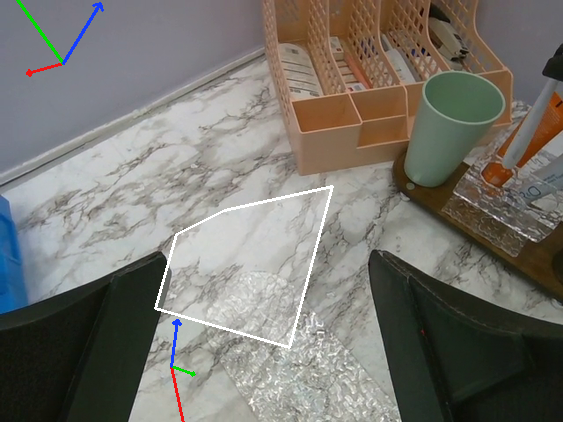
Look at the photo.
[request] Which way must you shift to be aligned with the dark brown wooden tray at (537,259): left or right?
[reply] right
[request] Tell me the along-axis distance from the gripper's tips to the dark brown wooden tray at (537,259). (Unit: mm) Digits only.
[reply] 136
